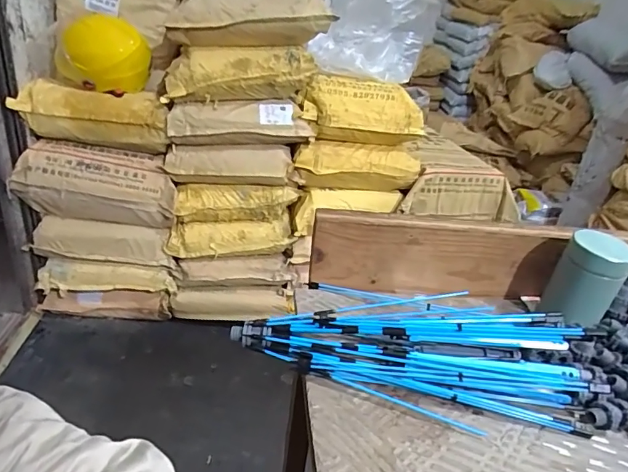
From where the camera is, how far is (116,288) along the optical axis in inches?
57.48

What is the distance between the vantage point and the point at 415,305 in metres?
0.492

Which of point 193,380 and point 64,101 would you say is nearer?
point 64,101

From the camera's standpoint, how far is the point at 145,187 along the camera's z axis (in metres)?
1.350

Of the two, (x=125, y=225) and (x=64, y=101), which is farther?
(x=125, y=225)

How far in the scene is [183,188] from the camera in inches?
55.24

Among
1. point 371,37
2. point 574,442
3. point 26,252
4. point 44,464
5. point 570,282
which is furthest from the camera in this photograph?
point 371,37

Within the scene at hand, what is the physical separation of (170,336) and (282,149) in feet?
2.381

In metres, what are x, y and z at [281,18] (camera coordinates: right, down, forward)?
(-0.088, -0.590, 1.198)

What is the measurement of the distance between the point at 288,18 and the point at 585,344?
109.3 cm

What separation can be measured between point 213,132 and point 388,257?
0.930m

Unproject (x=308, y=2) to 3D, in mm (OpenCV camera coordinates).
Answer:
(-14, -631, 1195)

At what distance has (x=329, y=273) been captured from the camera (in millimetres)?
523

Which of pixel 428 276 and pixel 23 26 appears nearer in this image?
pixel 428 276

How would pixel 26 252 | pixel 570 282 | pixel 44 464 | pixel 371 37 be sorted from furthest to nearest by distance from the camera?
pixel 371 37 > pixel 26 252 > pixel 570 282 > pixel 44 464

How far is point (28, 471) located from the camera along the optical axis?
239 mm

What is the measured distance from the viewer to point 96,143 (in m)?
1.308

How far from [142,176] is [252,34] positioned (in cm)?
53.2

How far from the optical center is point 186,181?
1.384 m

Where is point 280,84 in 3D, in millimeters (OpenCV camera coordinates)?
(-97, -440, 1283)

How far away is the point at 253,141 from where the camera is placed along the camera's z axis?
134.4cm

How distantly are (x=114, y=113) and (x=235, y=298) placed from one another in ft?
2.263

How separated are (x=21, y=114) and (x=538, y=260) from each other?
4.391 ft
